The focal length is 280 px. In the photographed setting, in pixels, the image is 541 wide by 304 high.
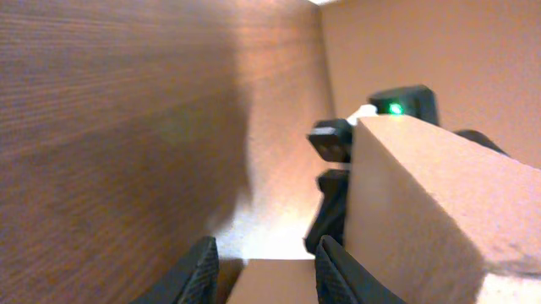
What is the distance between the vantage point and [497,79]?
0.719 m

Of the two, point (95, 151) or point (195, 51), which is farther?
point (195, 51)

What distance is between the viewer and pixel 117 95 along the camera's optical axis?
0.169 metres

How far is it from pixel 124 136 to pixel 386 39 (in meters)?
0.819

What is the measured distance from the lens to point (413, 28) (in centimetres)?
75.8

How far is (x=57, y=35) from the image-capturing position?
14.0 centimetres

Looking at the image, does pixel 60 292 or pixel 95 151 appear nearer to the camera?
pixel 60 292

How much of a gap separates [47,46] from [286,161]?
0.331 m

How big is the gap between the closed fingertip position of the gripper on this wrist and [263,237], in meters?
0.247

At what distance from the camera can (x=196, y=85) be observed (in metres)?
0.241

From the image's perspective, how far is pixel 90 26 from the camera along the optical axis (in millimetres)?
157

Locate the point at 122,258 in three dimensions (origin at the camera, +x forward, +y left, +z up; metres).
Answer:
(0.161, 0.088, -0.063)

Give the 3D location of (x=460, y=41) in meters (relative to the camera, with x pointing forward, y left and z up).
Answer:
(0.726, -0.506, 0.297)

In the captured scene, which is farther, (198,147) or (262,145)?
(262,145)

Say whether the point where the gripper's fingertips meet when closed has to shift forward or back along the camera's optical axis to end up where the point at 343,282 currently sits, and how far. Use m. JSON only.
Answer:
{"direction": "back", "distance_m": 0.032}

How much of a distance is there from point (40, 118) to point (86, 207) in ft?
0.162

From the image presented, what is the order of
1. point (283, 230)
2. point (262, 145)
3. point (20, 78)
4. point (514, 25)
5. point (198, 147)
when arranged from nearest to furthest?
point (20, 78)
point (198, 147)
point (262, 145)
point (283, 230)
point (514, 25)

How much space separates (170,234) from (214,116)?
115 mm

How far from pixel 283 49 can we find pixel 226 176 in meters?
0.282

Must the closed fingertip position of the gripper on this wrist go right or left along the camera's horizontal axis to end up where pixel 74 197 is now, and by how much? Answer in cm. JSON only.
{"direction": "left", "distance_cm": 10.0}

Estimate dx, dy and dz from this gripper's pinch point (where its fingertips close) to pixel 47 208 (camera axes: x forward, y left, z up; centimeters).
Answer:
(3.4, 10.5, 0.7)

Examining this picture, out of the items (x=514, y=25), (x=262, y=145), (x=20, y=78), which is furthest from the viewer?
(x=514, y=25)

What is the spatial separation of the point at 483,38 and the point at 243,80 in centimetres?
73.0

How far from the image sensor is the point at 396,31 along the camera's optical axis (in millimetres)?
776

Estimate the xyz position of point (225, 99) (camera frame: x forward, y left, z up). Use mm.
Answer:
(282, 47, 55)

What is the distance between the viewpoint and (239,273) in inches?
10.82

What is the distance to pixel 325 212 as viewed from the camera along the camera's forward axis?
0.266m
